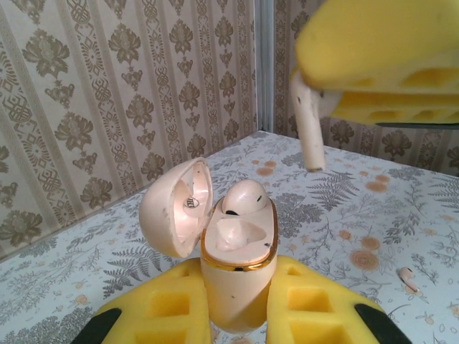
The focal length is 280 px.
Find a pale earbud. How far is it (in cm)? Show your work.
Position in the image: (246, 197)
Opposite edges: (222, 204), (265, 190)
Apparent size = sqrt((265 - 222)**2 + (204 - 190)**2) = 45 px
Actual size ~ 1.6 cm
Depth = focal length * actual size / apparent size = 280 * 1.6 / 45 = 10.0 cm
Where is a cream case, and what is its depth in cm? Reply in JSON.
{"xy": [237, 229], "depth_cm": 8.2}
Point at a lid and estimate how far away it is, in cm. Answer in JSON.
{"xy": [168, 232], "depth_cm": 7.1}
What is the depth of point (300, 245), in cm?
44.3
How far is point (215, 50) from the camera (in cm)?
71.6
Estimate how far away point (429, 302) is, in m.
0.342
